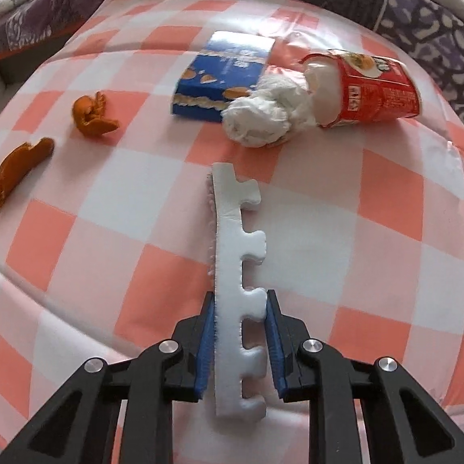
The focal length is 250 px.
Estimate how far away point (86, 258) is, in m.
0.133
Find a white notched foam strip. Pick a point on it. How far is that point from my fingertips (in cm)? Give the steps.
Where the fingertips would meet: at (240, 304), depth ≈ 13.1 cm
White notched foam strip: at (237, 304), depth ≈ 11.3 cm
Ahead = object depth − fingertip depth = 11.3 − 13.1 = -1.8 cm
Right of the fingertips ≈ -0.1 cm
Down from the fingertips ≈ -0.5 cm
Distance = √(ahead² + right² + down²) = √((-1.8)² + (-0.1)² + (-0.5)²) = 1.9 cm
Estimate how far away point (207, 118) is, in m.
0.161
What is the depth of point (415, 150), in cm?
16.3
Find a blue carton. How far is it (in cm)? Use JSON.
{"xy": [224, 73], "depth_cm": 15.2}
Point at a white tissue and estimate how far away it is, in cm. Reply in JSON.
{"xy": [277, 109], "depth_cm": 12.7}
